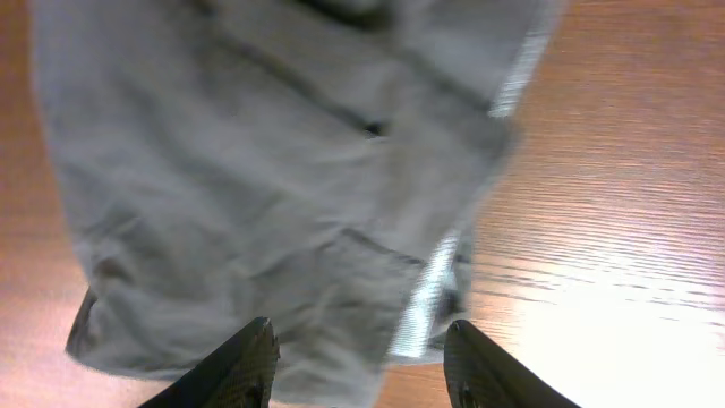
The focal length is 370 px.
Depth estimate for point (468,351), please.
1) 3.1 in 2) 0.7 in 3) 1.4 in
1)
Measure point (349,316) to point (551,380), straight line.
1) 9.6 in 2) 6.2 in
2)
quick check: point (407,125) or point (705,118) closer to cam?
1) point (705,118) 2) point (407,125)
2)
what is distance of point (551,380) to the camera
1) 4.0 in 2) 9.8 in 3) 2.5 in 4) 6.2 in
2)
